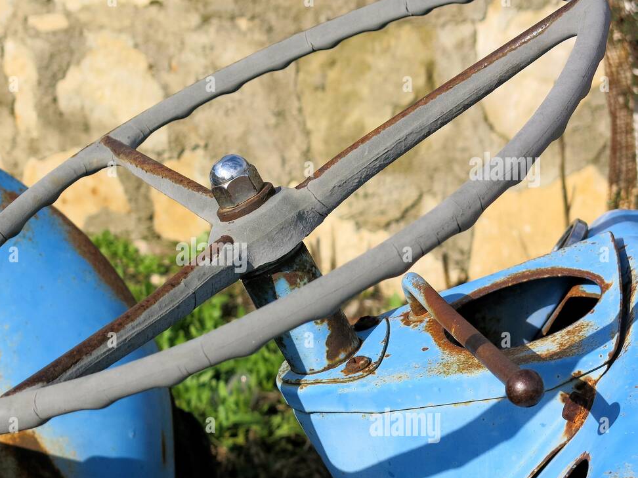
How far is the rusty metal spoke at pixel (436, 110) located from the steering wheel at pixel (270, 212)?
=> 10.3 cm.
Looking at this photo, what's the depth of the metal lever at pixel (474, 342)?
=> 69.4 cm.
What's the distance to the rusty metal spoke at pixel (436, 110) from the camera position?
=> 71.5 cm.
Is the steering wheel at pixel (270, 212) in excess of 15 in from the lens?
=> Yes.
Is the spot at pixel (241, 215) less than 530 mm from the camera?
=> No.
